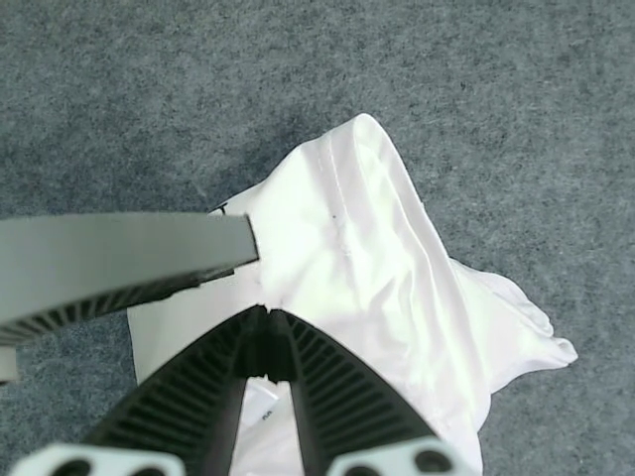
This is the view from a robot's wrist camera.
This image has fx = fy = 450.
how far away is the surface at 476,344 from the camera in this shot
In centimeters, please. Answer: 16.5
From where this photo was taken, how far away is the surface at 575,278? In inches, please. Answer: 8.2
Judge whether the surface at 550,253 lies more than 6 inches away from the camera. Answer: yes
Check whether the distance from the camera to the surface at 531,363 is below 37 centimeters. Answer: yes
